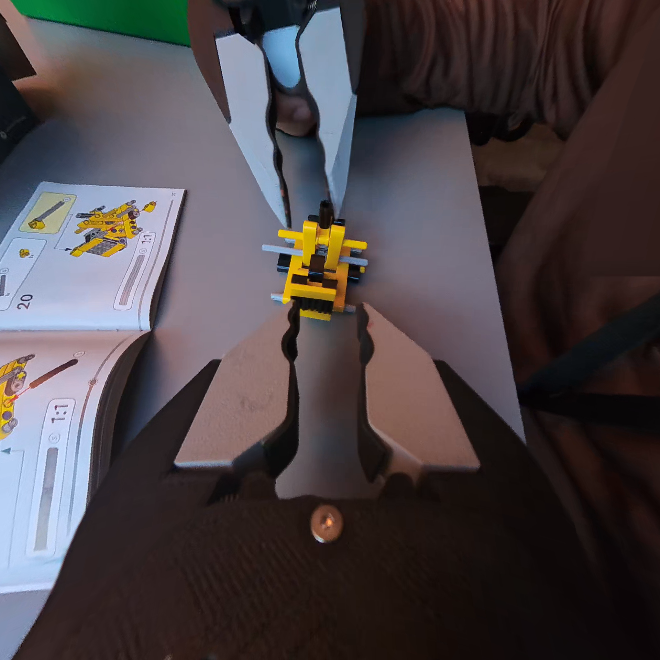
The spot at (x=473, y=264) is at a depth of 212 millimeters.
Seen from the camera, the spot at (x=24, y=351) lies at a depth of 139 millimeters.
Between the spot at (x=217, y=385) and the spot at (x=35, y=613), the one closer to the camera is the spot at (x=217, y=385).
